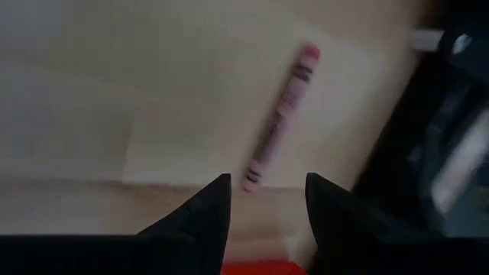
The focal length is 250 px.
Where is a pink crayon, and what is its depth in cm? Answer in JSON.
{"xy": [294, 92], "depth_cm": 12.6}
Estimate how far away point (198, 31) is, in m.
0.095
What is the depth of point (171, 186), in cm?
12.2
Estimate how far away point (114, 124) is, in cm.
9.8
